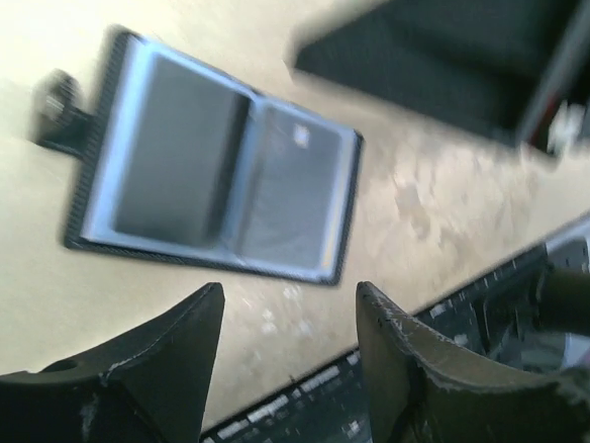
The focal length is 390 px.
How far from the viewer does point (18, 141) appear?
0.562 feet

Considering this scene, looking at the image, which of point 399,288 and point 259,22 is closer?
point 259,22

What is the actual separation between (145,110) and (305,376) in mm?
180

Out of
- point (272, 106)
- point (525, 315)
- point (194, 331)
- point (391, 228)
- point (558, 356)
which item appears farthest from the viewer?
point (558, 356)

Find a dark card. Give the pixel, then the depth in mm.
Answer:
(175, 146), 193 mm

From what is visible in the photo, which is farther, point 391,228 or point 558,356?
point 558,356

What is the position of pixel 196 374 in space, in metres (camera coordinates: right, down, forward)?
(-0.028, 0.044, 0.112)

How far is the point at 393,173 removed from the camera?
11.22 inches

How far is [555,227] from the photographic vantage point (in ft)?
1.34

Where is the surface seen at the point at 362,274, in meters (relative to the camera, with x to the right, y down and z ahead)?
(0.047, 0.037, 0.271)

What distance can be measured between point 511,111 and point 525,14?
2.6cm

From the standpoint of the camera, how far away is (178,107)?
0.19 m

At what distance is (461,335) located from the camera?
1.054 ft

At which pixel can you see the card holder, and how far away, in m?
(215, 165), 0.204 m

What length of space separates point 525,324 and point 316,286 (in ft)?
0.78

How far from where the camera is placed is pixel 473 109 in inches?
4.61

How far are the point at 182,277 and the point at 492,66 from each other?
0.553 feet

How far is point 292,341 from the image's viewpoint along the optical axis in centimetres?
24.3

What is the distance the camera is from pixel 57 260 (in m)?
0.18
